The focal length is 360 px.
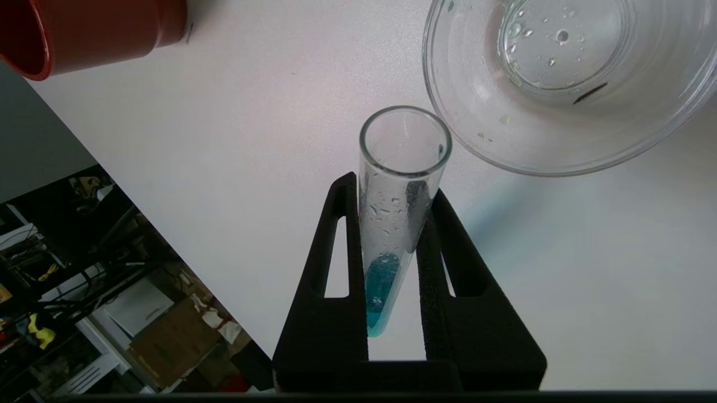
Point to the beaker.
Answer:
(559,129)

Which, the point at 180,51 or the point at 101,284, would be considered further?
the point at 101,284

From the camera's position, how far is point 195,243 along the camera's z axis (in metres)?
0.398

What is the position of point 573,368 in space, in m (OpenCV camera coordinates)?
(0.136, 0.106, 0.222)

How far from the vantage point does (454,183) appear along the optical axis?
0.672 feet

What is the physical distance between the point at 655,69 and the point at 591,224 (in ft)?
0.241

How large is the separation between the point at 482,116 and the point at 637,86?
0.059 meters

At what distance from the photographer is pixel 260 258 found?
346 mm

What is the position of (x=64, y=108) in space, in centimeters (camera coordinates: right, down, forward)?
(-32.8, -10.2, 40.4)

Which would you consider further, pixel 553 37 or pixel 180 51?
pixel 180 51

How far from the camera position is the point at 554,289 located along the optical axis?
0.667ft

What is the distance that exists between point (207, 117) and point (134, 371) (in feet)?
8.307

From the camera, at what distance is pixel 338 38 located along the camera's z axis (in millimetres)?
201

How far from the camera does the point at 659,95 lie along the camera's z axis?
0.456 ft

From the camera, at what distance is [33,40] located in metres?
0.220

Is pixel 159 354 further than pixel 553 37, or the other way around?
pixel 159 354

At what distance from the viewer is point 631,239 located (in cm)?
17.0

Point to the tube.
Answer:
(392, 224)

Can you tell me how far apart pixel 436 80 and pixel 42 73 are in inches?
8.39
